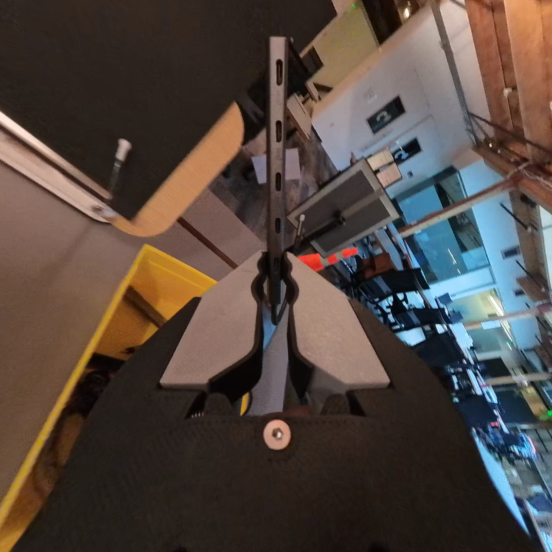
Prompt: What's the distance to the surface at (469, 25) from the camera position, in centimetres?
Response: 441.9 centimetres

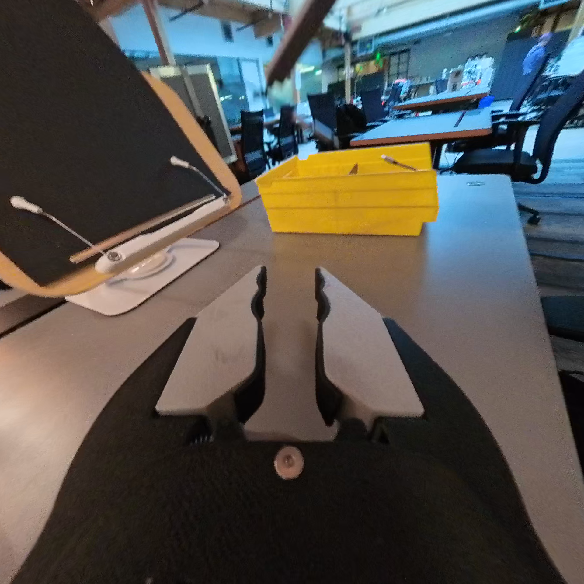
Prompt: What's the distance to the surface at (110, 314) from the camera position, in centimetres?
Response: 33.6 centimetres

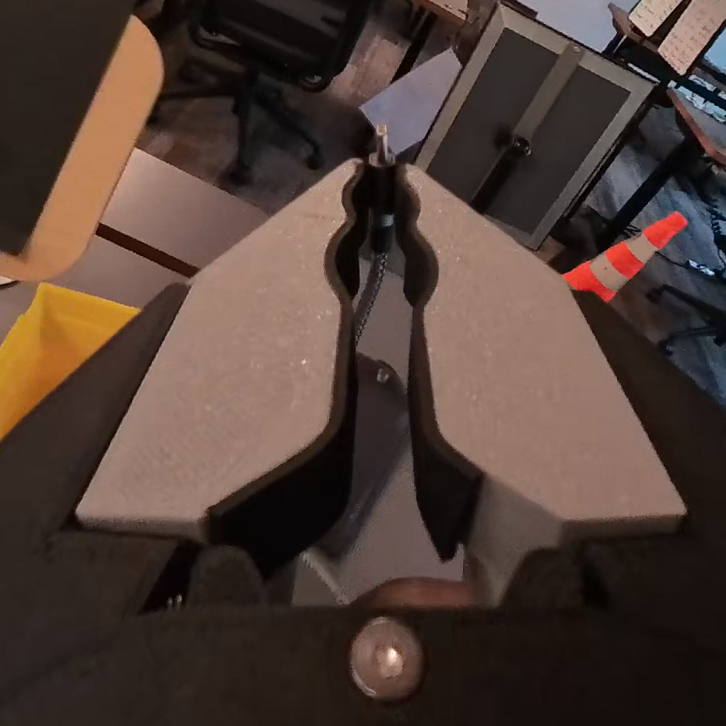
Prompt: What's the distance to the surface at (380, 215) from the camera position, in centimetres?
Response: 13.1 centimetres

